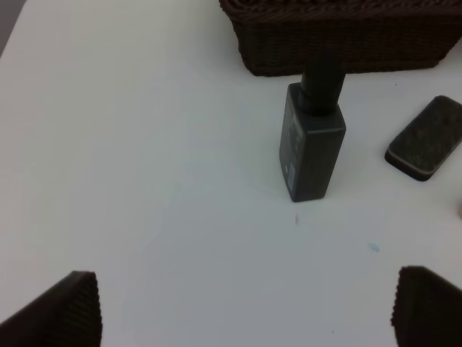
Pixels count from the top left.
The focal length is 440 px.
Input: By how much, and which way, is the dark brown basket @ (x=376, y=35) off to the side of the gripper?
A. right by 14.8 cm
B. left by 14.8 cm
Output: A.
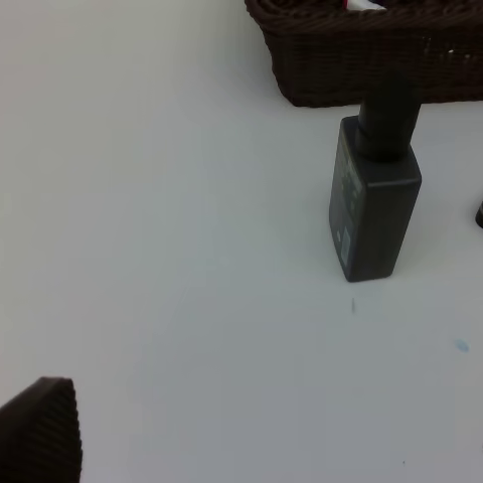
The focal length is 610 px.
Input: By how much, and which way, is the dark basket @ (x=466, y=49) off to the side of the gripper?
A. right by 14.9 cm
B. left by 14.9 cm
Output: A.
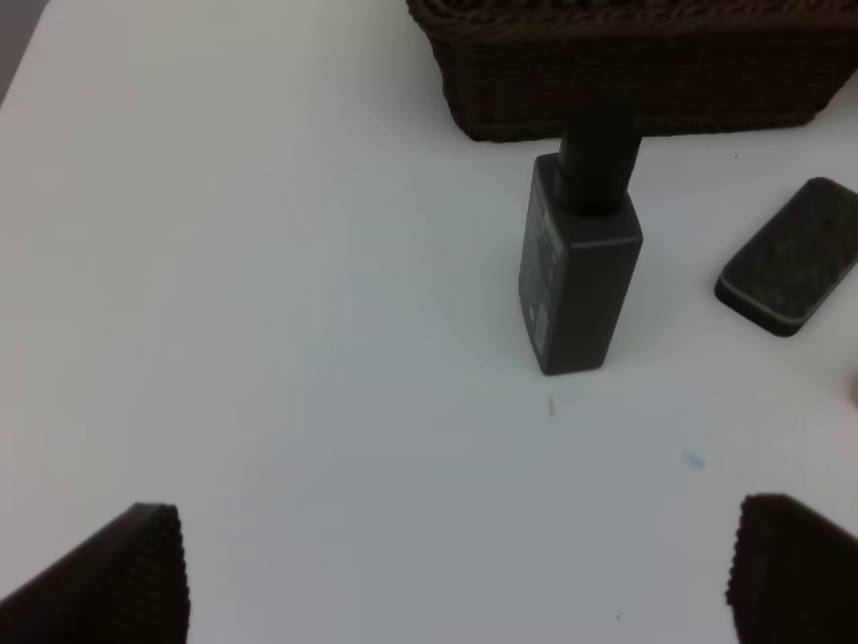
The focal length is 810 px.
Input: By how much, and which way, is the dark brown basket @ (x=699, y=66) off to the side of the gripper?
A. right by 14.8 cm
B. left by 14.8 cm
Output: A.
